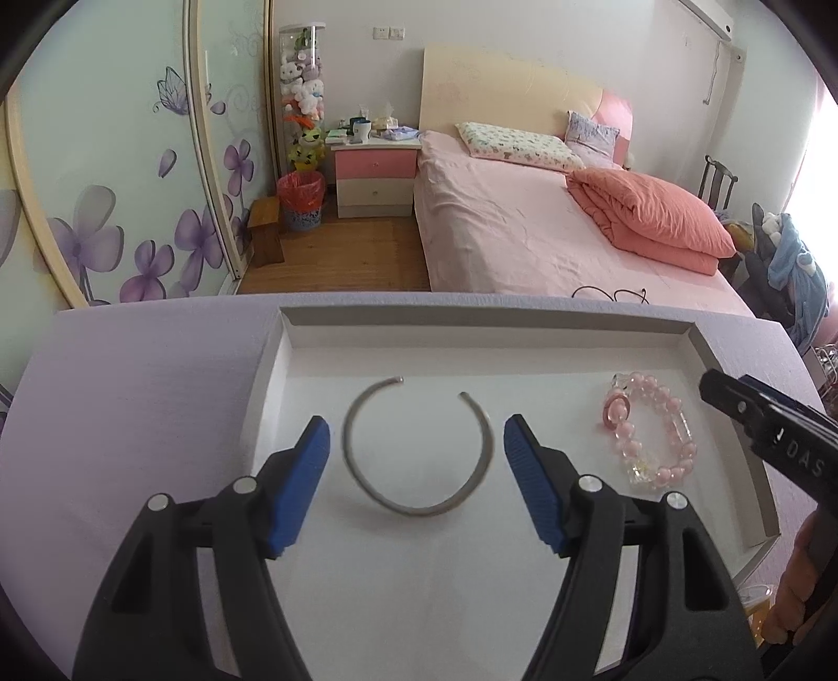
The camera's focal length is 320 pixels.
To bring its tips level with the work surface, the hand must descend 36 millimetres.
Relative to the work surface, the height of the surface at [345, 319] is 24 millimetres.
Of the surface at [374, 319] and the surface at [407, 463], the surface at [407, 463] is lower.
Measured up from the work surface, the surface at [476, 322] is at 21 millimetres.
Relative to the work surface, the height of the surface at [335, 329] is 18 millimetres.
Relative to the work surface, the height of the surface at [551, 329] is 18 millimetres.
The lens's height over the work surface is 157 millimetres.
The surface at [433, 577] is 0 millimetres above the work surface.
